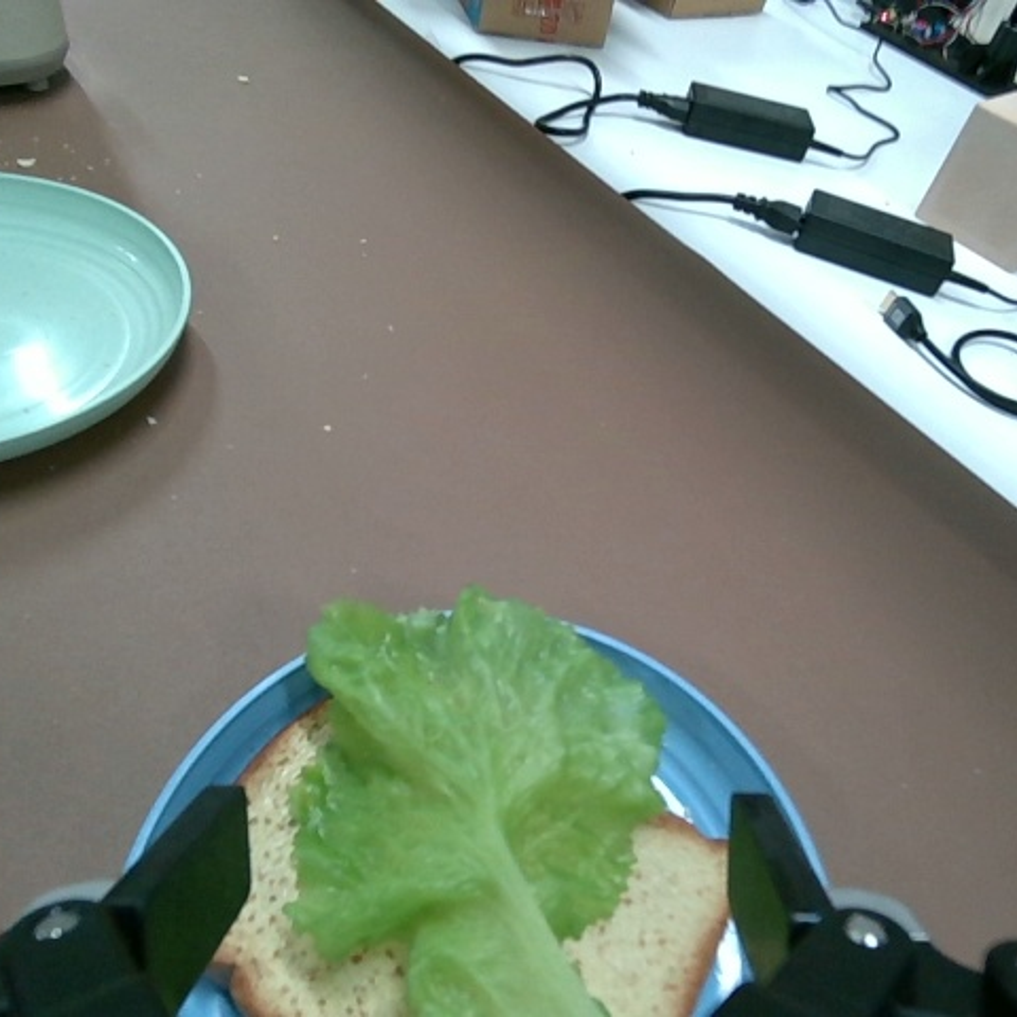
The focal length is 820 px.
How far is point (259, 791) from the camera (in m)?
0.227
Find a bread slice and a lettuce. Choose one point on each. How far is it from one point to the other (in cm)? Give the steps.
Bread slice: pixel (645, 958), depth: about 22.3 cm
Lettuce: pixel (475, 795), depth: about 21.1 cm
Difference across the image: about 6.7 cm
Depth difference = 22.3 - 21.1 = 1.2 cm
Total distance = sqrt(difference across the image^2 + depth difference^2) = sqrt(6.7^2 + 1.2^2) = 6.8 cm
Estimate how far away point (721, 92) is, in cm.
69.3
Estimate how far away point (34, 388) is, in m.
0.335
